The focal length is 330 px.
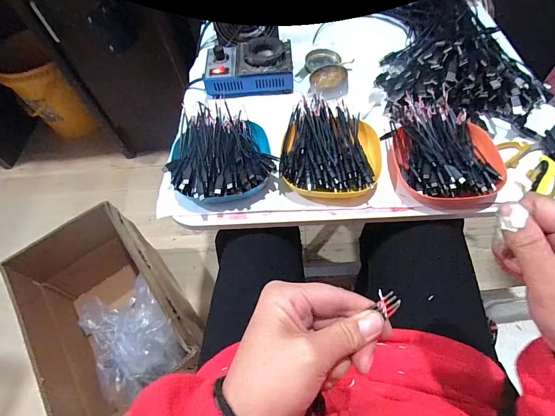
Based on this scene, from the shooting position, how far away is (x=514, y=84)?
1.573ft

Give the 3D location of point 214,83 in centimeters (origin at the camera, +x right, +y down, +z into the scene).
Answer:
(-10.3, -20.8, 56.1)

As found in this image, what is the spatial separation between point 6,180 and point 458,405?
59.92 inches

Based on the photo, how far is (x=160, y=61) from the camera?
0.906 meters

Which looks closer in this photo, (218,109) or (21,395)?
(218,109)

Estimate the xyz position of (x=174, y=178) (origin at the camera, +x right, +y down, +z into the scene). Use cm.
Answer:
(-13.5, -3.8, 44.8)

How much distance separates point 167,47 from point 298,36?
1.314 feet

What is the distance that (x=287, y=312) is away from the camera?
20.8 centimetres

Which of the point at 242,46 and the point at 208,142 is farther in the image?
the point at 242,46

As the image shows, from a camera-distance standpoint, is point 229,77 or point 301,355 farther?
point 229,77

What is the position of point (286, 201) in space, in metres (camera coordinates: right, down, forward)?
(0.014, -0.009, 0.459)

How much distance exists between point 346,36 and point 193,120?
0.369 meters

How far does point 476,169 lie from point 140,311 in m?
0.616

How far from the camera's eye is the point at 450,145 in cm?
43.7

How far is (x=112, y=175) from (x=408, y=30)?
1.045 metres

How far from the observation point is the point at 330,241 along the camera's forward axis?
0.994 metres

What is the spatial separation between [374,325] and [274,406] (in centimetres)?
7.9

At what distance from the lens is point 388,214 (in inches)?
16.97

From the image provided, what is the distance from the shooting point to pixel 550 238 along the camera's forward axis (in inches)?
8.48

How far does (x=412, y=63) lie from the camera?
0.519 metres

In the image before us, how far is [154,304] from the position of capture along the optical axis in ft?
2.173

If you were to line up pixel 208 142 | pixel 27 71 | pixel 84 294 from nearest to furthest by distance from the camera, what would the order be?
pixel 208 142
pixel 84 294
pixel 27 71

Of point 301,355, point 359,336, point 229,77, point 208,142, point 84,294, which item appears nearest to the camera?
point 301,355
